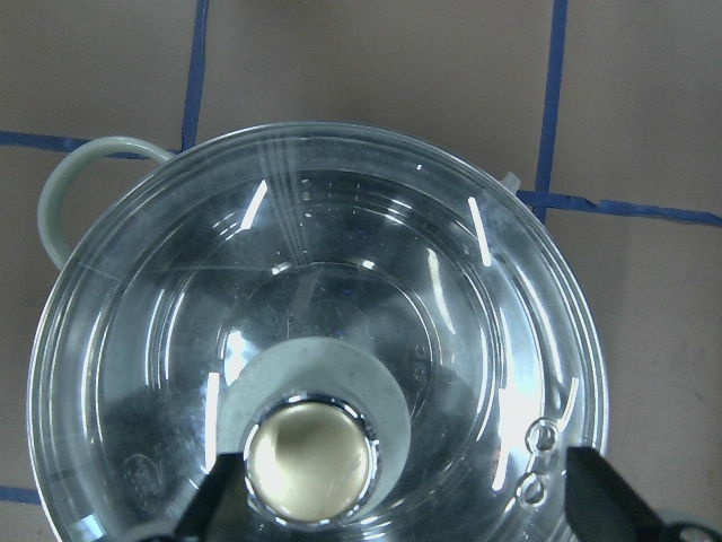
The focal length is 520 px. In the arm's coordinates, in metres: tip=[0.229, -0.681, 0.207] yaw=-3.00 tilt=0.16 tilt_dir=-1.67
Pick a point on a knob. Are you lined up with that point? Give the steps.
Knob: pixel (310, 456)
Where the gripper would land: (395, 439)
Gap right in the picture: about -0.028 m
Gap up in the picture: about 0.001 m
Picture right, in the arm's axes = (cos(yaw), sin(yaw)) = (cos(-3.00), sin(-3.00)) = (-0.990, -0.141)
Picture up, in the arm's axes = (-sin(yaw), cos(yaw)) = (0.141, -0.990)
Move = gap right * picture right + gap up * picture up = -0.028 * (-0.990, -0.141) + 0.001 * (0.141, -0.990) = (0.028, 0.003) m
New position = tip + move = (0.229, -0.681) + (0.028, 0.003) = (0.257, -0.678) m
Distance to move = sqrt(0.028^2 + 0.003^2) = 0.028 m
Lined up (within 0.02 m)? 0.028 >= 0.02, so no
